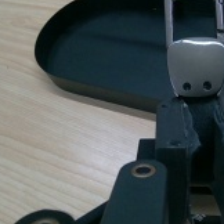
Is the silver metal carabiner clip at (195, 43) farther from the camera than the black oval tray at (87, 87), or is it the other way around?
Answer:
the black oval tray
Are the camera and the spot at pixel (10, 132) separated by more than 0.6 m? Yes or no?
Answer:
no
